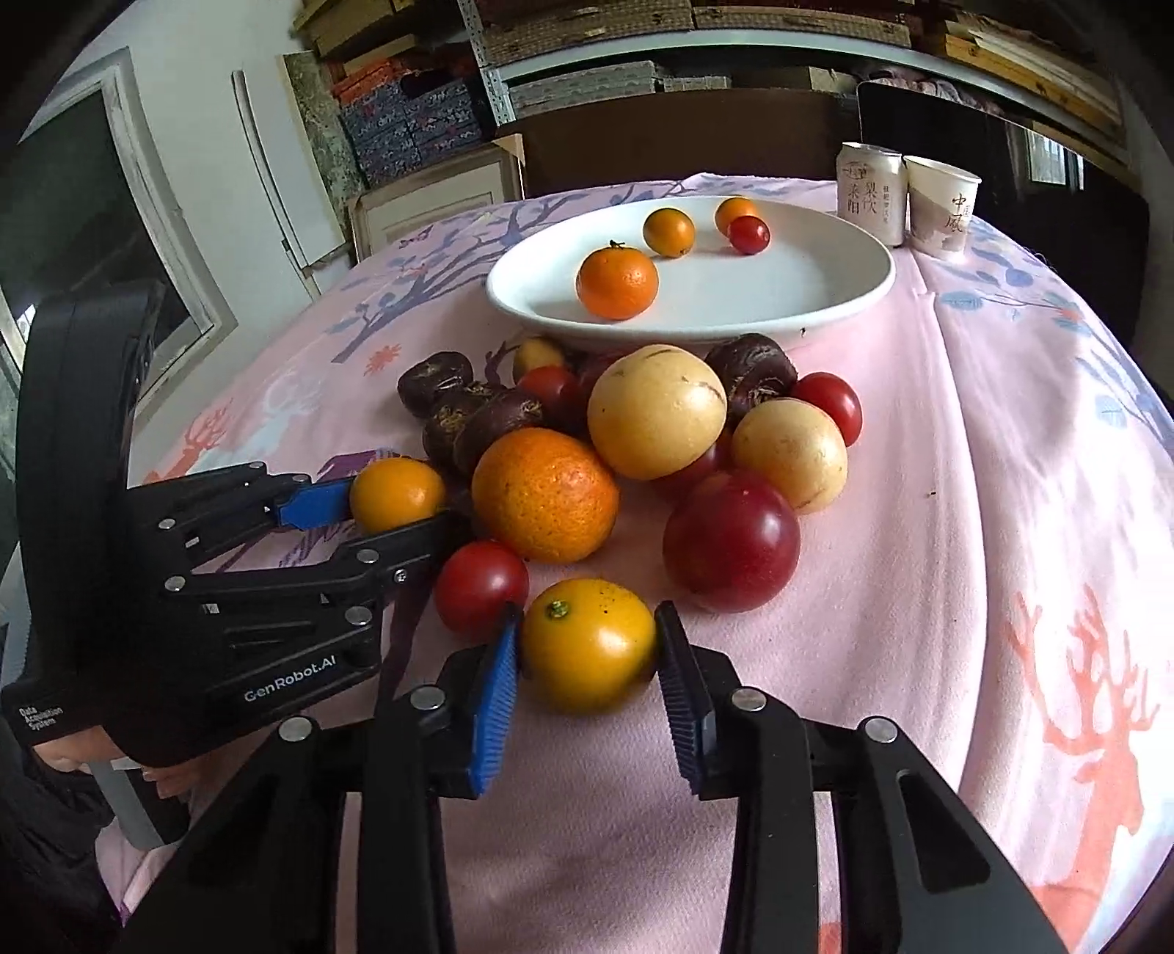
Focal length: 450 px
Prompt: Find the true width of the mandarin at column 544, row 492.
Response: It measures about 5 centimeters.

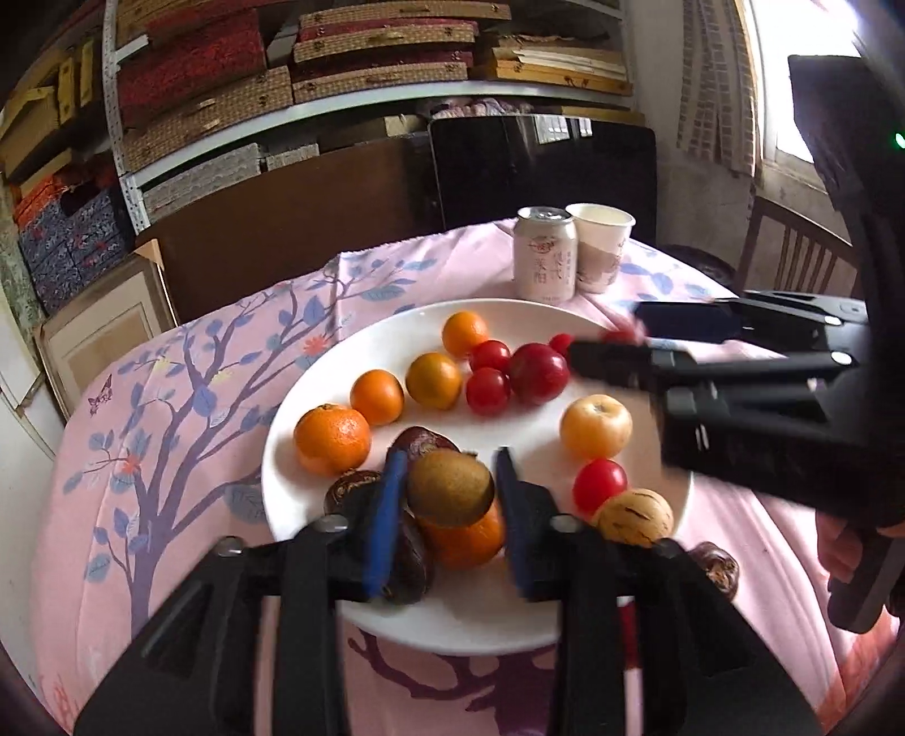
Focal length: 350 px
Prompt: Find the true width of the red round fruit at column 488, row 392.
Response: It measures about 3 centimeters.

